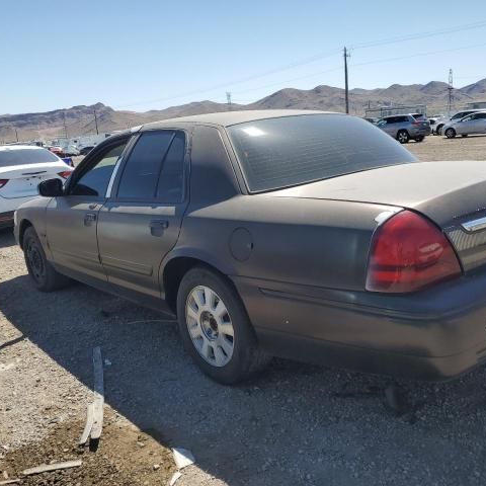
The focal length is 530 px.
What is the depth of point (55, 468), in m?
2.72
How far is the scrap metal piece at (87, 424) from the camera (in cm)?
302.8
